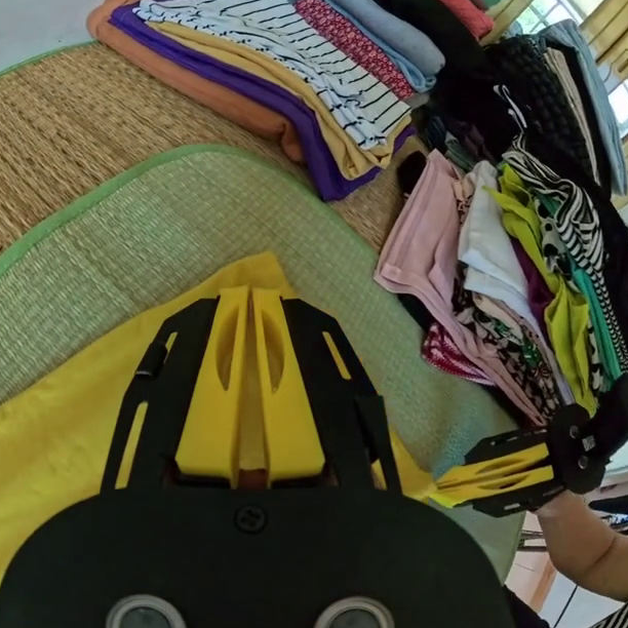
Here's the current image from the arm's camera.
Checking: how far is the spot at [459, 186] from my camera right now? Answer in cm. Round it. Leave out the unit. -> 52
closest to cam between the spot at [104, 237] and the spot at [431, 120]? -> spot at [104, 237]
What's the z-distance of the spot at [475, 241] from the camera? Answer in cm. Round it. Leave out the unit. -> 40
From this vantage point, how far off is the spot at [466, 212]? Answer in cm. Round it. Leave out the unit. -> 47
From the viewpoint of this shot, is the spot at [292, 149] under 70 cm away? Write 1 for yes and 0 for no. -> 1
From this vantage point, how far off is the spot at [77, 129]? Answer in cm. Round it. Leave out the unit. -> 24
